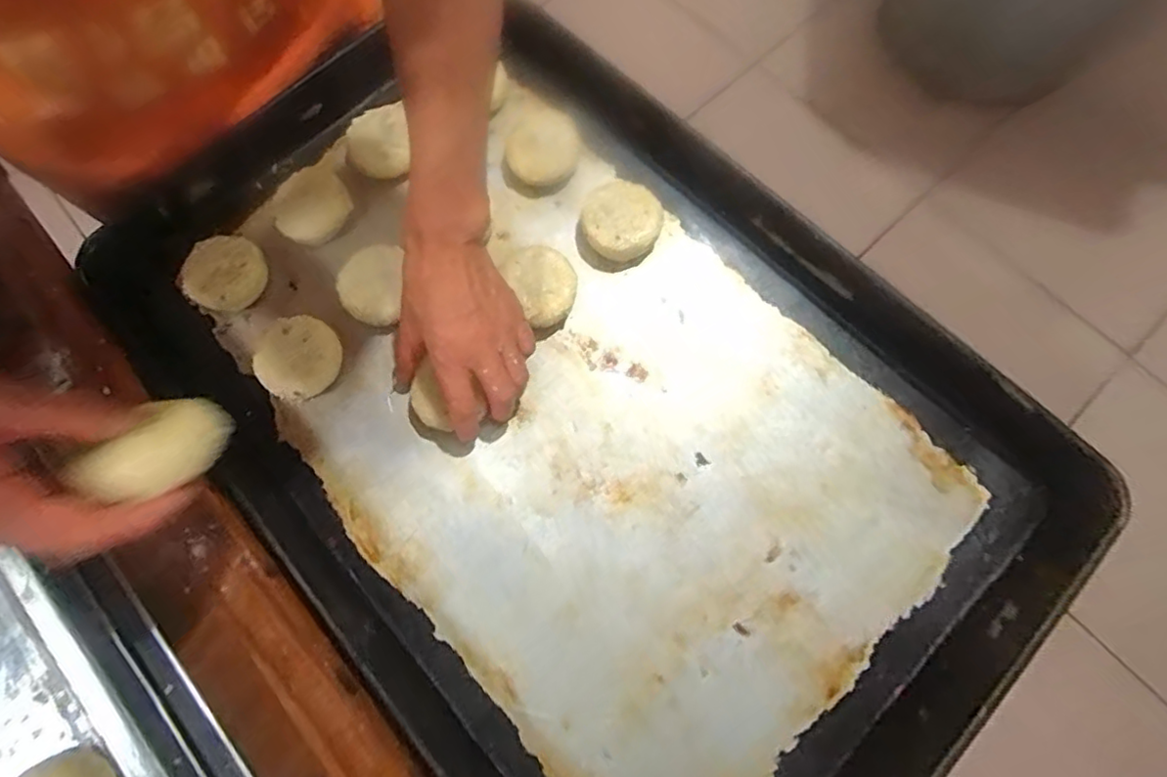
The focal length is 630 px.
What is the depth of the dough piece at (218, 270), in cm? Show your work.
Edges: (177, 277), (269, 277)
Actual size ≈ 7.1 cm
Size in pixels = 269 - 177 = 92 px
Distance from the camera = focal length * actual size / size in pixels = 630 * 7.1 / 92 = 48.6 cm
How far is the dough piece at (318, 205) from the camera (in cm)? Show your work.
Edges: (279, 231), (345, 182)
Actual size ≈ 6.6 cm
Size in pixels = sqrt((345 - 279)^2 + (231 - 182)^2) = 82 px
Distance from the camera = focal length * actual size / size in pixels = 630 * 6.6 / 82 = 50.7 cm
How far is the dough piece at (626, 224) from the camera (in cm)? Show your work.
Edges: (618, 178), (618, 270)
Actual size ≈ 7.1 cm
Size in pixels = 270 - 178 = 92 px
Distance from the camera = focal length * actual size / size in pixels = 630 * 7.1 / 92 = 48.6 cm
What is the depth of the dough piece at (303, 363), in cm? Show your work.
Edges: (251, 357), (344, 357)
Actual size ≈ 6.8 cm
Size in pixels = 344 - 251 = 93 px
Distance from the camera = focal length * actual size / size in pixels = 630 * 6.8 / 93 = 46.1 cm
